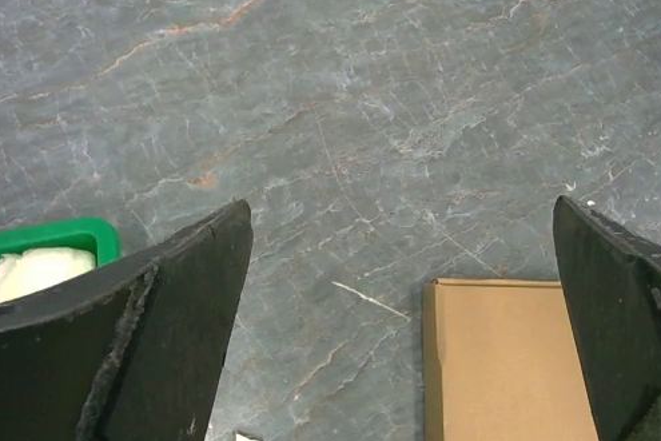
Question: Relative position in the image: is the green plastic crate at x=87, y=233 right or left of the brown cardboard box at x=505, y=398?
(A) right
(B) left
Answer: (B) left

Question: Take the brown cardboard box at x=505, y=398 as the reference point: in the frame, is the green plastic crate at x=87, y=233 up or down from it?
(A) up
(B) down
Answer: (A) up

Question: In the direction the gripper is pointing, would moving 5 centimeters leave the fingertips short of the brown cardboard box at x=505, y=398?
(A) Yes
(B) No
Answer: (B) No

